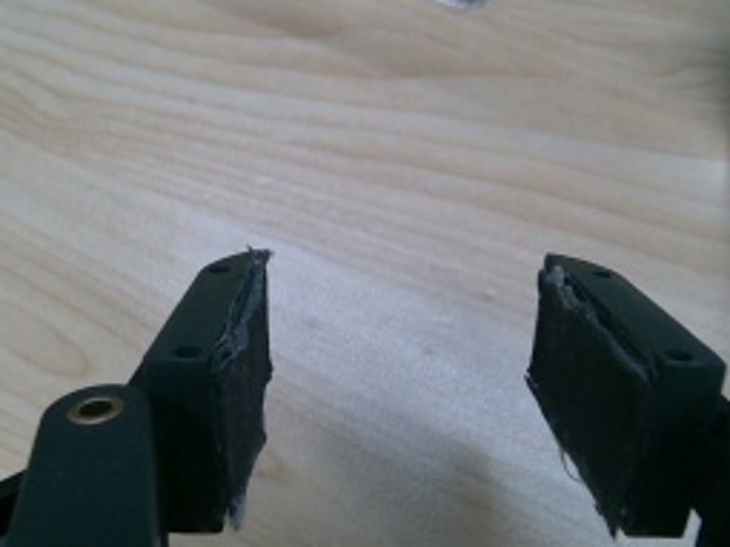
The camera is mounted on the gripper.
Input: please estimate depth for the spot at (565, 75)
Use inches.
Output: 7.3
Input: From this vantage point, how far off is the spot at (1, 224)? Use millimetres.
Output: 155
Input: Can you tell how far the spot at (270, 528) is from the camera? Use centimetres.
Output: 11.9
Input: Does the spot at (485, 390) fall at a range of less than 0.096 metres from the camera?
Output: no
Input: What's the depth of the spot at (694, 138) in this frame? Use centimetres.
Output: 17.3
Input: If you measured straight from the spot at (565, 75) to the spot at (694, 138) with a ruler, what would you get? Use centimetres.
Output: 4.0
